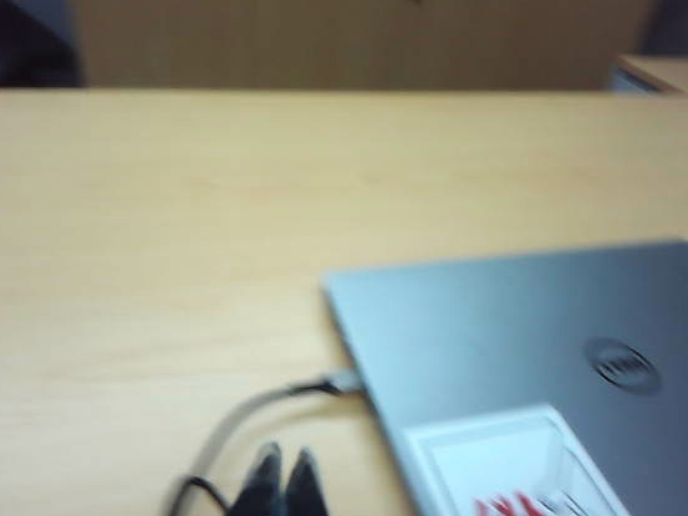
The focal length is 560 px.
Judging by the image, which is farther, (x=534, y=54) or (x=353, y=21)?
(x=534, y=54)

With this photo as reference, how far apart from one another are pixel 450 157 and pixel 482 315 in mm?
283

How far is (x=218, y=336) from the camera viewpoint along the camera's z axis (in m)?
0.361

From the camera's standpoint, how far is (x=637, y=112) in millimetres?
801

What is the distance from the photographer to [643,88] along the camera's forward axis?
1487mm

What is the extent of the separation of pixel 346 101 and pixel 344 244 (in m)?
0.313

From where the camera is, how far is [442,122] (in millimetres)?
692

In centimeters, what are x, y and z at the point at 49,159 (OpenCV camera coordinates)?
(-26.8, -8.9, 51.3)

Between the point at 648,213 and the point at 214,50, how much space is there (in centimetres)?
151.4

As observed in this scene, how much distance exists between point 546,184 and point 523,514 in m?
0.397

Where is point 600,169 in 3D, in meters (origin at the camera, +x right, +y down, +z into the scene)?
(0.285, -0.099, 0.632)

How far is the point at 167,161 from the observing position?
0.535 metres

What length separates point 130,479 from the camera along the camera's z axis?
27.9cm

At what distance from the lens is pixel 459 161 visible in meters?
0.609

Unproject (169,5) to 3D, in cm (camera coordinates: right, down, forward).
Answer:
(-50.9, -73.9, 164.4)

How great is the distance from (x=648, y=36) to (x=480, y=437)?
95.32 inches

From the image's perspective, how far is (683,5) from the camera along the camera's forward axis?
210.3cm

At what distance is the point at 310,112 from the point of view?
671mm

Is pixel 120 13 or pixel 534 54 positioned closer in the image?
pixel 120 13

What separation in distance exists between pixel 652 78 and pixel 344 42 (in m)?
0.927

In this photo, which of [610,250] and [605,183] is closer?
[610,250]

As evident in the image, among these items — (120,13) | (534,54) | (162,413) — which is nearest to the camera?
(162,413)

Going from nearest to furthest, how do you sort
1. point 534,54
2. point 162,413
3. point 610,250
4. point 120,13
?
1. point 162,413
2. point 610,250
3. point 120,13
4. point 534,54
